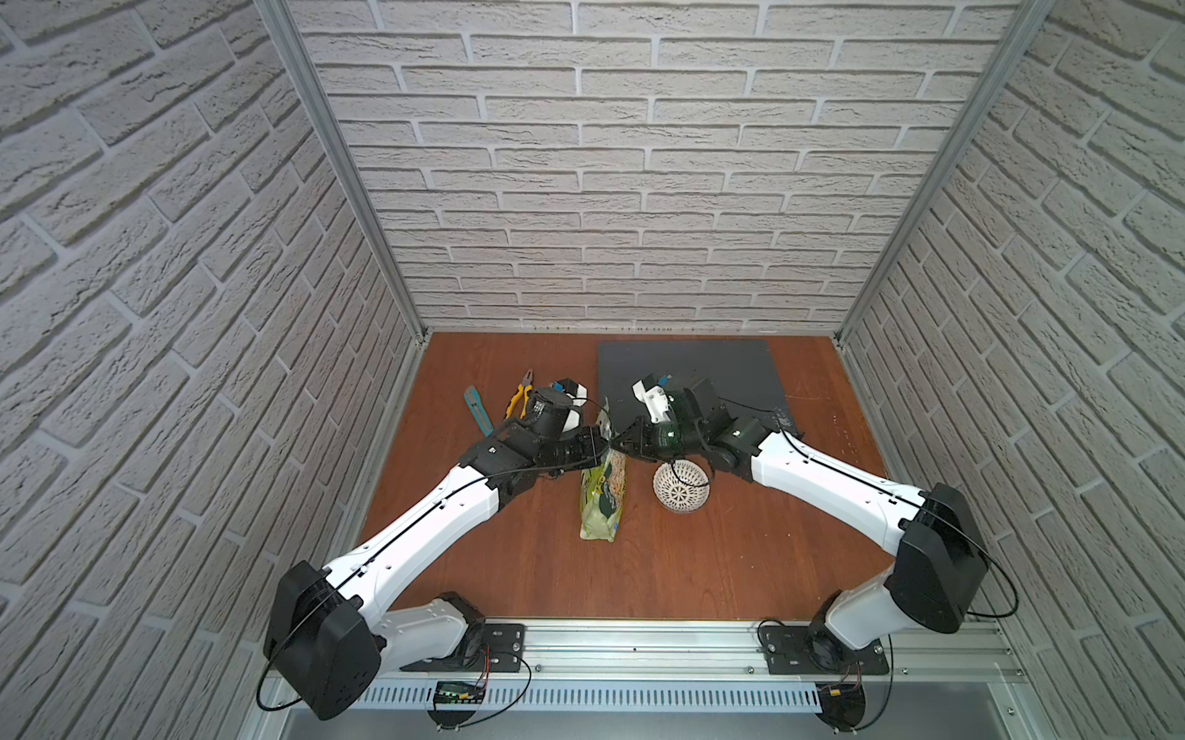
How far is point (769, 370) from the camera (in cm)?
113.6
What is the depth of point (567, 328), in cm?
126.9
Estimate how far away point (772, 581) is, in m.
0.831
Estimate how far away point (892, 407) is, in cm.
107.0
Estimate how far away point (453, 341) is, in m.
1.217
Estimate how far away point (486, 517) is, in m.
0.535
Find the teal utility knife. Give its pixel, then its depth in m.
(476, 403), 1.065 m
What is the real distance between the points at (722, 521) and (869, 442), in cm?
40.5
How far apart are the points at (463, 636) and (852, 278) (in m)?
1.141
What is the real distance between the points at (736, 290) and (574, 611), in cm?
84.2
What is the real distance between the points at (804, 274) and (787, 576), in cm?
71.2
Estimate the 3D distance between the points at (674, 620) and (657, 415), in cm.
37.8
